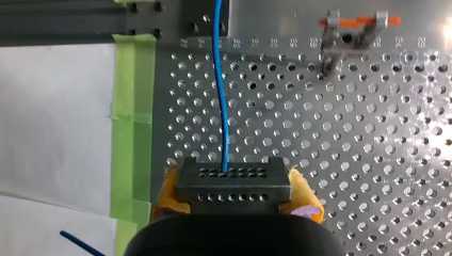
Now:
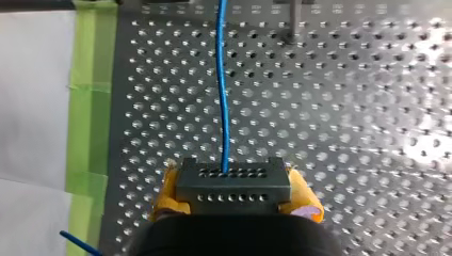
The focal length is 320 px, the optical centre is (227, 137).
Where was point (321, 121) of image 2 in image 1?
[361, 152]
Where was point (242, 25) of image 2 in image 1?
[280, 58]
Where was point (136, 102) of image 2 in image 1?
[177, 133]
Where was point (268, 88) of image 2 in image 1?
[307, 119]
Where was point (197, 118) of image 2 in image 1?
[237, 149]
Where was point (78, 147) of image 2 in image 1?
[121, 176]
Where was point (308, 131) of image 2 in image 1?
[348, 162]
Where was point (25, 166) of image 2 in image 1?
[70, 193]
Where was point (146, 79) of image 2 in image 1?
[186, 110]
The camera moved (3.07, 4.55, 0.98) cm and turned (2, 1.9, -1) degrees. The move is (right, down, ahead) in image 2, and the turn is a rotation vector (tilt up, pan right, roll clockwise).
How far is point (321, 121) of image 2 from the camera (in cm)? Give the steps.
In image 1: (361, 152)
Lens distortion: small
Without the rotation = (361, 152) rotated by (-2, -1.9, 1) degrees = (349, 165)
Parallax in y = 165 - 121 = 44 px
Pixels from centre = 165 - 137 = 28 px
Depth = (focal length * move down - pixels from centre * move ahead) / parallax = (320 * 4.55 - 28 * 0.98) / 44 = (1456 - 27.44) / 44 = 1428.56 / 44 = 32.5 cm
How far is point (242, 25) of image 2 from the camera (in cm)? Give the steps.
In image 1: (280, 58)
Lens distortion: small
Without the rotation = (280, 58) rotated by (-2, -1.9, 1) degrees = (270, 71)
Parallax in y = 71 - 25 = 46 px
Pixels from centre = 71 - 137 = -66 px
Depth = (focal length * move down - pixels from centre * move ahead) / parallax = (320 * 4.55 - (-66) * 0.98) / 46 = (1456 - (-64.68)) / 46 = 1520.68 / 46 = 33.1 cm
